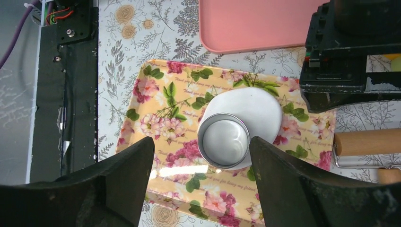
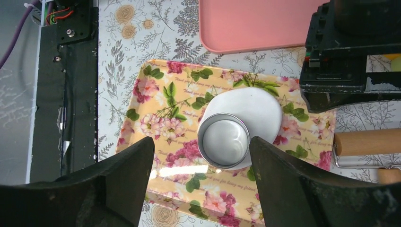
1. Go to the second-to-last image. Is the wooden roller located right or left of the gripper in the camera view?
right
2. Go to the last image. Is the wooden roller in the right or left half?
right
